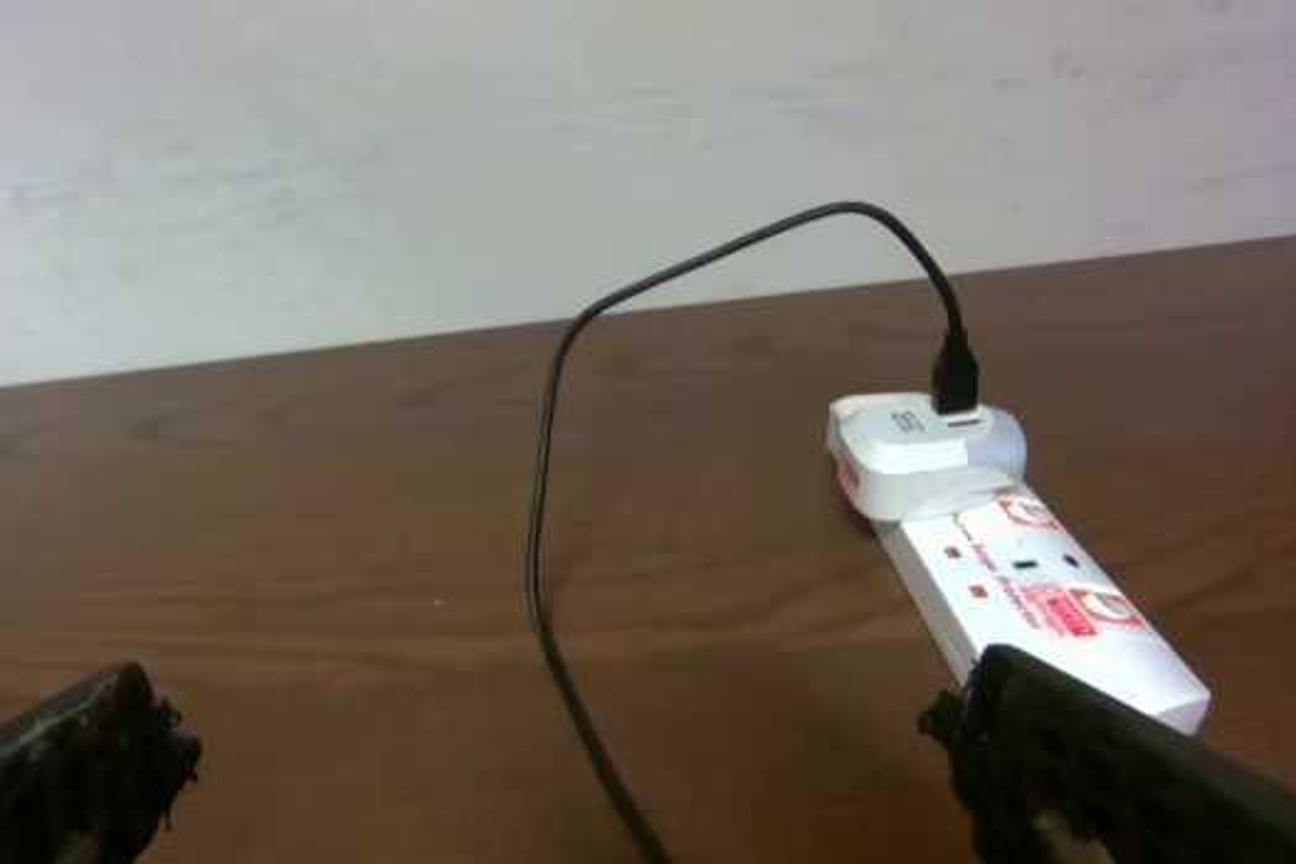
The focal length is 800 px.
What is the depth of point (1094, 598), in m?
0.283
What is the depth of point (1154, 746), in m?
0.068
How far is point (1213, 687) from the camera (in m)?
0.274
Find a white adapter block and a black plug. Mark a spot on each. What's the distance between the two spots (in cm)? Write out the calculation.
White adapter block: at (1005, 581), depth ≈ 29.7 cm
Black plug: at (956, 371), depth ≈ 33.1 cm
Offset across the image ≈ 8.1 cm
Depth offset = 33.1 - 29.7 = 3.4 cm
Straight-line distance = √(offset across the image² + depth offset²) = √(8.1² + 3.4²) = 8.8 cm
